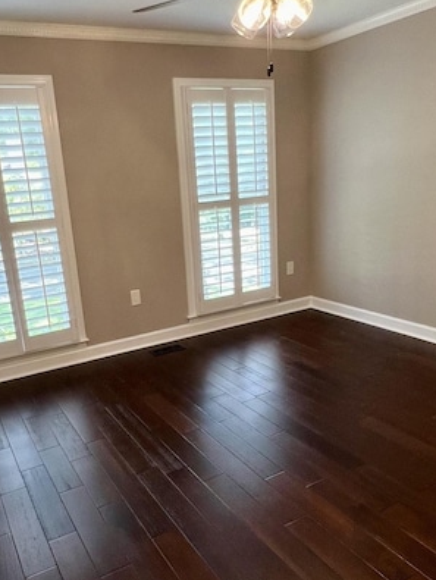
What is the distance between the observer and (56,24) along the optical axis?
3224 mm

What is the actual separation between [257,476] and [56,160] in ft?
8.33

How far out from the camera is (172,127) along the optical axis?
379cm

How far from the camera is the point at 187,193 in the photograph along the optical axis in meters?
3.93

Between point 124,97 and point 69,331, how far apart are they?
6.05 feet

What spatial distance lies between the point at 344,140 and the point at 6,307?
10.4ft

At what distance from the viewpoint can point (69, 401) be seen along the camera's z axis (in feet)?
10.0

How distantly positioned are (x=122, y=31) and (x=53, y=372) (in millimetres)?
2613

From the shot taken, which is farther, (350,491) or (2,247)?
(2,247)

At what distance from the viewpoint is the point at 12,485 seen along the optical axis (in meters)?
2.21

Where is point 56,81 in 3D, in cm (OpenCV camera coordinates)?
(-117, -147, 330)

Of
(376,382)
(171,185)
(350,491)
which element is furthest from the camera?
(171,185)

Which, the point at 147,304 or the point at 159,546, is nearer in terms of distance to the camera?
the point at 159,546

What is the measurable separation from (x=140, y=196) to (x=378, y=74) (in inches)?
83.1

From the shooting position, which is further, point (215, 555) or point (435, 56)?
point (435, 56)

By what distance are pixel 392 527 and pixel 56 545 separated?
138 centimetres

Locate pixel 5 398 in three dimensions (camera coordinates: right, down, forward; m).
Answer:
(-1.52, 0.77, 3.13)

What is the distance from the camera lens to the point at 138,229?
3.78 m

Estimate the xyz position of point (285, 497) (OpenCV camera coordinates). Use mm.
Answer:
(292, 941, 2080)

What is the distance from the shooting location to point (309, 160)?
15.1 feet

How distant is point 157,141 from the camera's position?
3.75m

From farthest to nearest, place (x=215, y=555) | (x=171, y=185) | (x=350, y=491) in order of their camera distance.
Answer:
(x=171, y=185) → (x=350, y=491) → (x=215, y=555)

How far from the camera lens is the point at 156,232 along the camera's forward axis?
3.87 metres
